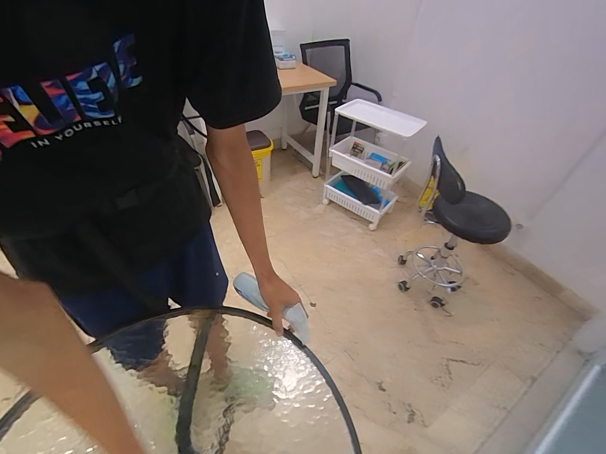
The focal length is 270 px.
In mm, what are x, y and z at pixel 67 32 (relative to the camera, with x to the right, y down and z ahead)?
(-316, -262, 367)

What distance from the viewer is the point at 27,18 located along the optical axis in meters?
0.34

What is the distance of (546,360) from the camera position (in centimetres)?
121.0

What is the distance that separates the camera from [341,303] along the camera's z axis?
1429 mm

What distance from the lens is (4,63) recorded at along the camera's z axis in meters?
0.32

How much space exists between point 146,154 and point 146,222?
12.7 centimetres

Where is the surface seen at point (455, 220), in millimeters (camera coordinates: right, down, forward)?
(619, -26, 1116)

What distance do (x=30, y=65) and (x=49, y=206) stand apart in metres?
0.18

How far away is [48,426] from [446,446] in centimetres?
119.8

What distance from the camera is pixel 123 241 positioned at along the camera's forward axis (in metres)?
0.45

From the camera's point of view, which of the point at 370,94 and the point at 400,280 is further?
the point at 370,94

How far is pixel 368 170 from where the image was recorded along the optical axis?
5.290 ft

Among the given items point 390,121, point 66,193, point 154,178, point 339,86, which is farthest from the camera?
point 339,86

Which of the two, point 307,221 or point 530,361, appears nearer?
point 530,361

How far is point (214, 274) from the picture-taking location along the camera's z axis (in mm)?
710

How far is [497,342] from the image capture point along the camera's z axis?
4.312 feet

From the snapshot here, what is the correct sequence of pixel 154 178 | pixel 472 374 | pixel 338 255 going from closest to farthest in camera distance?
pixel 154 178 → pixel 472 374 → pixel 338 255

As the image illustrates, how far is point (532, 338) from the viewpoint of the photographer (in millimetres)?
1305

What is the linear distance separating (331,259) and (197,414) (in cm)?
122.7

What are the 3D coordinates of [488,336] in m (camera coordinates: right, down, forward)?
(0.903, 0.534, 1.338)

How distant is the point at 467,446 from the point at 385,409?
0.30 m

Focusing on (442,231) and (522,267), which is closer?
(522,267)

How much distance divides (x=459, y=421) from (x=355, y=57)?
2.22 m
